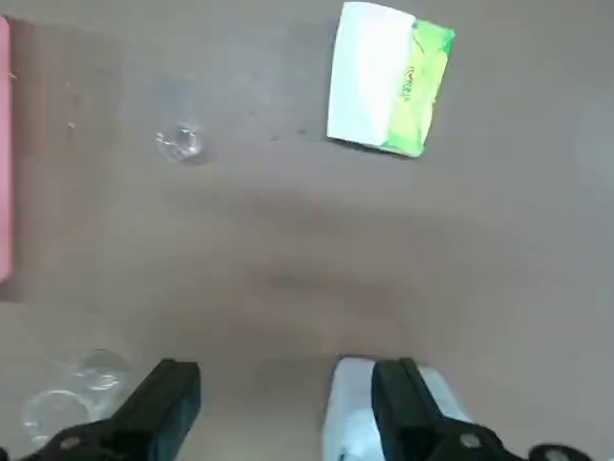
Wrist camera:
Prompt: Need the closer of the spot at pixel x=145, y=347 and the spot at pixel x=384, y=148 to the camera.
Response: The spot at pixel x=384, y=148

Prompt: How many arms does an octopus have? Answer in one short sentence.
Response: An octopus has eight arms.

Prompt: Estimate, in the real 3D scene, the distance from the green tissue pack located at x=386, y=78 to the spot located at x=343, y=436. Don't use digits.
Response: Thirty-eight centimetres

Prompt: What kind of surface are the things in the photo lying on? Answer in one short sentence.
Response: They are lying on a smooth, flat, greyish-brown surface.

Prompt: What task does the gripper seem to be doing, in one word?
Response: Grasping

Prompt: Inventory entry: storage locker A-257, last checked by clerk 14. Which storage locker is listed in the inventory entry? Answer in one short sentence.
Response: The storage locker listed is A-257.

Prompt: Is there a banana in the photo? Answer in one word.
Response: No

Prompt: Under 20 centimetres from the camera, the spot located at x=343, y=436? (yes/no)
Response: No

